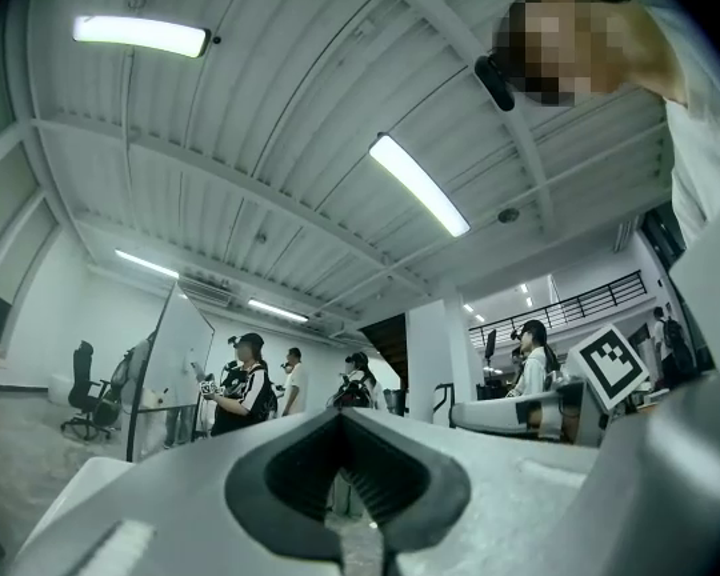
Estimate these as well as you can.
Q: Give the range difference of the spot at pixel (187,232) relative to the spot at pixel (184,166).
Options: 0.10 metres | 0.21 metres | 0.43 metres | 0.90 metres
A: 0.90 metres
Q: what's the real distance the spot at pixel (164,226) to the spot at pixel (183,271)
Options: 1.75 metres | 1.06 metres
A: 1.06 metres
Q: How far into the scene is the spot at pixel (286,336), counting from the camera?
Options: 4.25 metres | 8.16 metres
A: 4.25 metres
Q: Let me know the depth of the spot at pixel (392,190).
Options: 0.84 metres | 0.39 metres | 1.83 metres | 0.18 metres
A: 1.83 metres
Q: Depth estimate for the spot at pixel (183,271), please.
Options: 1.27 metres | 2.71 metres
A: 2.71 metres
